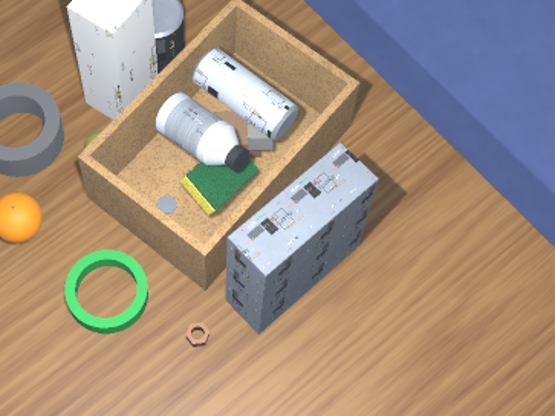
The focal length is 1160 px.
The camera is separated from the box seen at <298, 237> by 1.27 meters.
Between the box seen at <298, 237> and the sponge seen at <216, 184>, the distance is 0.20 meters.
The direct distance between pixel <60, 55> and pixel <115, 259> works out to 0.32 meters.
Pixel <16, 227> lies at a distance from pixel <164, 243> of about 0.18 meters.
